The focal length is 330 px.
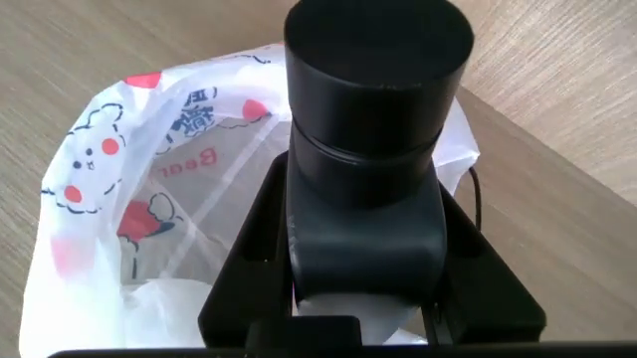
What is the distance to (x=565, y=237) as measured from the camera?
0.32 meters

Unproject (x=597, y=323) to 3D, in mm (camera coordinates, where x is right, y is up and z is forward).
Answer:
(259, -136, 298)

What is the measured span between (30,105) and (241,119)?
0.579 ft

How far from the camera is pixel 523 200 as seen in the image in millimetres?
327

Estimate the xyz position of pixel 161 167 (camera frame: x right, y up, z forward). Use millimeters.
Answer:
(-148, 9, 307)

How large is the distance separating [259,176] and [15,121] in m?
0.21

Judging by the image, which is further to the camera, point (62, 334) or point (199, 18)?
point (199, 18)

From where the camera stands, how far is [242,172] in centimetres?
32.0

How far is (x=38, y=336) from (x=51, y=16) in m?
0.28

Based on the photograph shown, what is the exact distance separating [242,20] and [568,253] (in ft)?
1.32

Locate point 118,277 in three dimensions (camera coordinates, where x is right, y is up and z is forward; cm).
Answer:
(-13.9, -7.1, 22.6)

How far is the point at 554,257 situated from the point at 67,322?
39.8 centimetres

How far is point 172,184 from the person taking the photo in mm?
304

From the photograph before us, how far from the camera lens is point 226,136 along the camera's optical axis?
12.94 inches

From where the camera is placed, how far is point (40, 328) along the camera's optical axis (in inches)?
7.28

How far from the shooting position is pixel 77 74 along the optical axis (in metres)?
0.29

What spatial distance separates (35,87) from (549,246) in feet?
1.62

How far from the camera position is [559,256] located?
1.027 feet

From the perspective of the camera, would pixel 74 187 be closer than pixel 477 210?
Yes

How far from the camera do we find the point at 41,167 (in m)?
0.26
